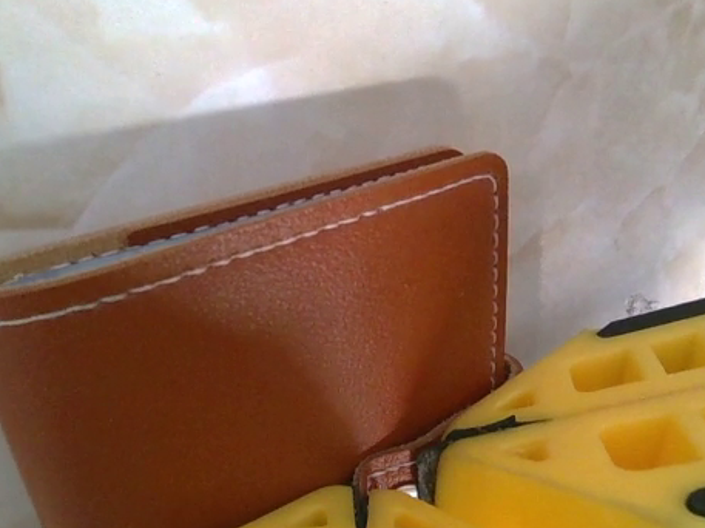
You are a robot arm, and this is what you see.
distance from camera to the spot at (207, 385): 7.2 centimetres
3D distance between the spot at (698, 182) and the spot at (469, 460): 11.5 centimetres
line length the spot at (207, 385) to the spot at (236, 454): 1.1 centimetres
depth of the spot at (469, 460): 8.5 centimetres
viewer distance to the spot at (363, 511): 8.2 centimetres
